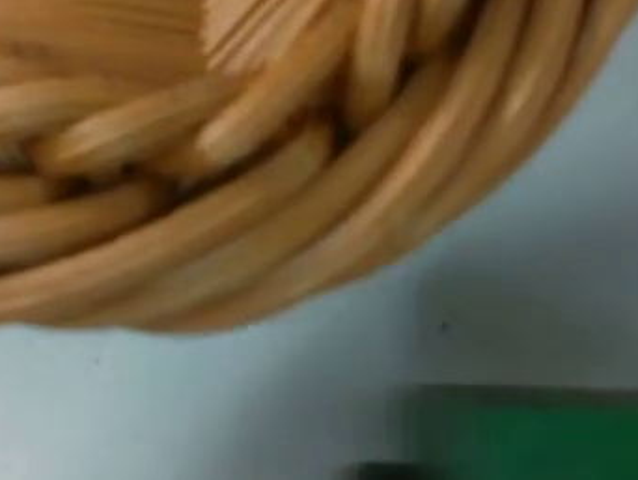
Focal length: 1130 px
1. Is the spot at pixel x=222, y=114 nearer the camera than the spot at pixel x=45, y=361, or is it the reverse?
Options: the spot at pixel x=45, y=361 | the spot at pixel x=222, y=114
the spot at pixel x=222, y=114
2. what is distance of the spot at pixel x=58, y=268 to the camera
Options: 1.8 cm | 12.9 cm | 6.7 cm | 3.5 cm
6.7 cm
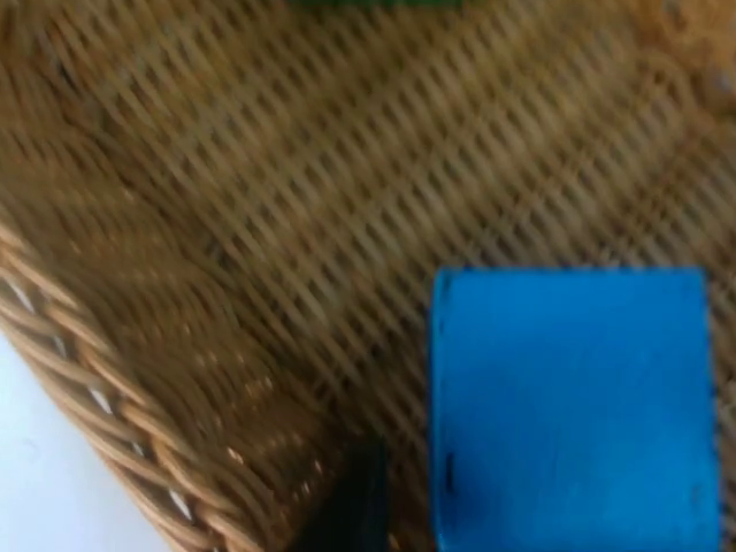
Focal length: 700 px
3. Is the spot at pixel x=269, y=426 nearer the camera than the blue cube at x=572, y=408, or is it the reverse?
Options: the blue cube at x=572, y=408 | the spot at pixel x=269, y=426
the blue cube at x=572, y=408
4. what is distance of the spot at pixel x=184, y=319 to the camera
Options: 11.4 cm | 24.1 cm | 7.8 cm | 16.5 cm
16.5 cm
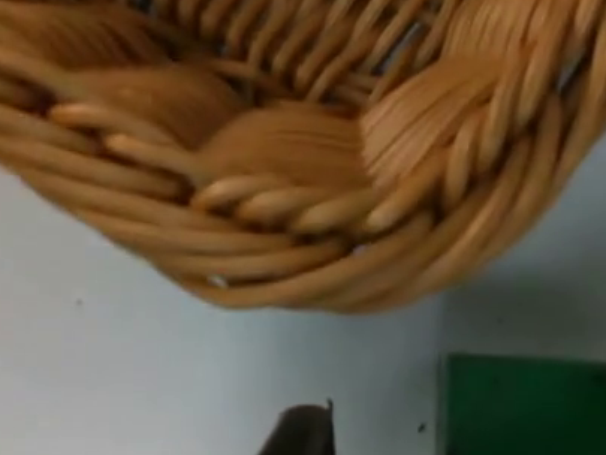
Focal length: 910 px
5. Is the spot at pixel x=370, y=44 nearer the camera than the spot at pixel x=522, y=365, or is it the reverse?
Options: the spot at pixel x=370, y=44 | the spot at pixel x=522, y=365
the spot at pixel x=522, y=365
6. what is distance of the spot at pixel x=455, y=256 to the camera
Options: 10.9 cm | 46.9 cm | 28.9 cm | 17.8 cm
10.9 cm
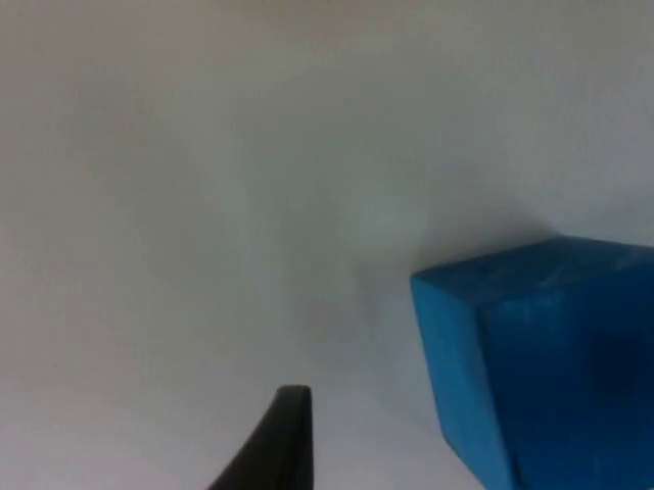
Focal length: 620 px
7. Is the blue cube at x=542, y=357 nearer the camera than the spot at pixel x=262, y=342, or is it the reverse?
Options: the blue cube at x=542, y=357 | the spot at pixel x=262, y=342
the blue cube at x=542, y=357
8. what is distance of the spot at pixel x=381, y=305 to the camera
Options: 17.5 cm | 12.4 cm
17.5 cm
